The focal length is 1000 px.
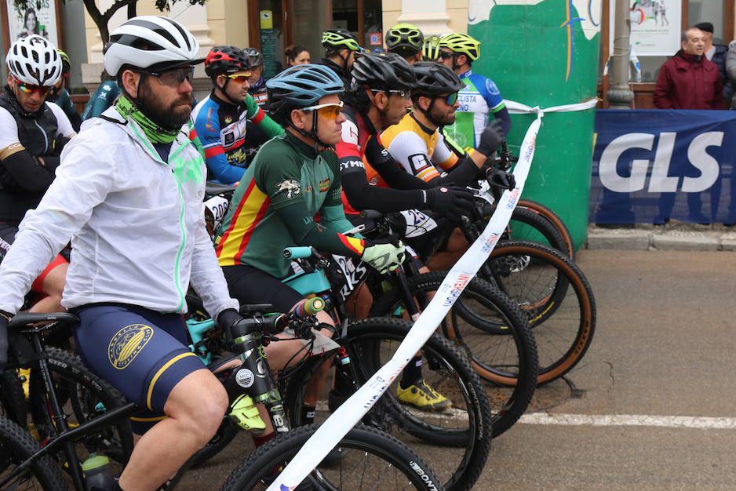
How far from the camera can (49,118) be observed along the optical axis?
5668mm

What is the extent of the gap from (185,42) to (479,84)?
483 cm

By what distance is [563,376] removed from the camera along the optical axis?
593 cm

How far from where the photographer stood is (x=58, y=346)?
4364 millimetres

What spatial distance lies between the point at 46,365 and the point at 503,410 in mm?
2116

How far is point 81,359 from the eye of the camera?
3458mm

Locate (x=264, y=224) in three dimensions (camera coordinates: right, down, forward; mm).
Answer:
(-463, -92, 4522)

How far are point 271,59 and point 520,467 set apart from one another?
12.8 meters

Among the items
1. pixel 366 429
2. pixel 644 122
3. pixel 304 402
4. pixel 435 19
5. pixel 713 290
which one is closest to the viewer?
pixel 366 429

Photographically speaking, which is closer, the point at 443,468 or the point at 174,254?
the point at 174,254

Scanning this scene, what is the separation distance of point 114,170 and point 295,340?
1.25 meters

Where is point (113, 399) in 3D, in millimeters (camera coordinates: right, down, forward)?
(-975, 592, 3896)

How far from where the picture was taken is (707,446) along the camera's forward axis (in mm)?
4804

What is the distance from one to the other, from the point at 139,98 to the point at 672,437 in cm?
314

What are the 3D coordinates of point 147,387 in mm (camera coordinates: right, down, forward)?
(-677, 440, 3127)

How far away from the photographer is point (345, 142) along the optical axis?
5.22 m

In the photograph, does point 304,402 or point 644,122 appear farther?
point 644,122

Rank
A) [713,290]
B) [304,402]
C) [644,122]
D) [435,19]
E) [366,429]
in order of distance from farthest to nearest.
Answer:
[435,19] > [644,122] > [713,290] > [304,402] > [366,429]

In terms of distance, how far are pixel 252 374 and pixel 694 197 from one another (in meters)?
7.76

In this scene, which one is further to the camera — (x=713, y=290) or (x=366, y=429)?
(x=713, y=290)

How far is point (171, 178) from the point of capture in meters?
3.38

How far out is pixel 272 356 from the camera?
13.7ft

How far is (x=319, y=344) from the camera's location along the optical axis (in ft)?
12.7
